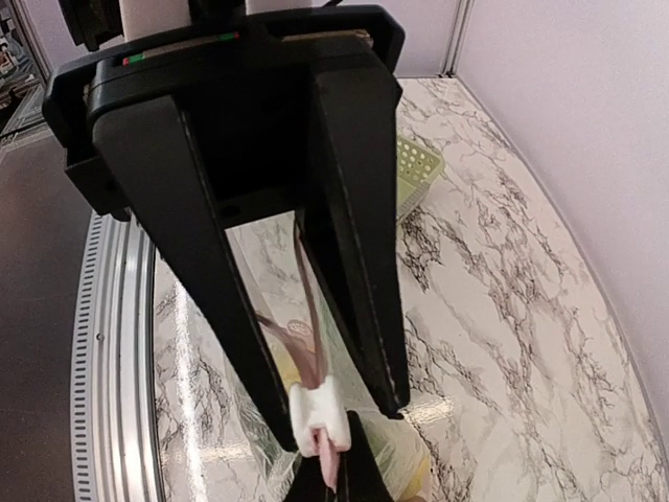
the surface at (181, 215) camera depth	6.3 cm.
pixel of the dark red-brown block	No dark red-brown block in this image.
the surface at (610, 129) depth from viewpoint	44.3 cm.
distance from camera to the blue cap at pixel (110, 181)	Not visible.
